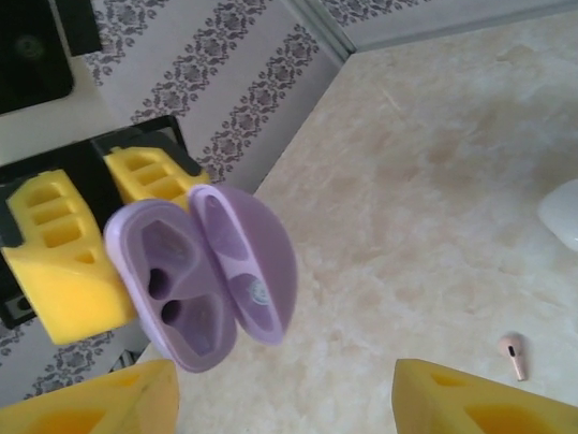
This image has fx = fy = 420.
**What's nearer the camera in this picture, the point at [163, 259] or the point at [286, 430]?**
The point at [163, 259] is closer.

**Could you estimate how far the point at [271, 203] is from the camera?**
Its depth is about 704 mm.

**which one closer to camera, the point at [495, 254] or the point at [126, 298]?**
That would be the point at [126, 298].

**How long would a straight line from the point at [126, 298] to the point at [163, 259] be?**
Roughly 15 mm in a straight line.

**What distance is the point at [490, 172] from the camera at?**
Its depth is about 423 mm.

